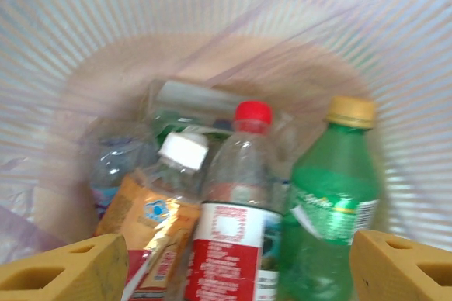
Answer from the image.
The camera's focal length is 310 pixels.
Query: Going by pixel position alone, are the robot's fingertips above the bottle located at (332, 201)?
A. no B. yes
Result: A
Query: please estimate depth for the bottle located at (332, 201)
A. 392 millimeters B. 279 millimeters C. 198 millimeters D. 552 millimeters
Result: C
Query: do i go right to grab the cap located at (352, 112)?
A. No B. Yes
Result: B
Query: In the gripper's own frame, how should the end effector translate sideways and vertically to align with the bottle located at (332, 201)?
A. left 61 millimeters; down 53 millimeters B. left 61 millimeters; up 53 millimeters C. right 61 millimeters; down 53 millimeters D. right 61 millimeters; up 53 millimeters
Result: C
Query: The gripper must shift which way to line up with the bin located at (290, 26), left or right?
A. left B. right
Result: B
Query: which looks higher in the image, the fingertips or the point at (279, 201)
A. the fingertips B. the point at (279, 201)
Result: B
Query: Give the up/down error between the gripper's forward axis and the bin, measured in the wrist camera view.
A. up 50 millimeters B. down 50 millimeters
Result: A
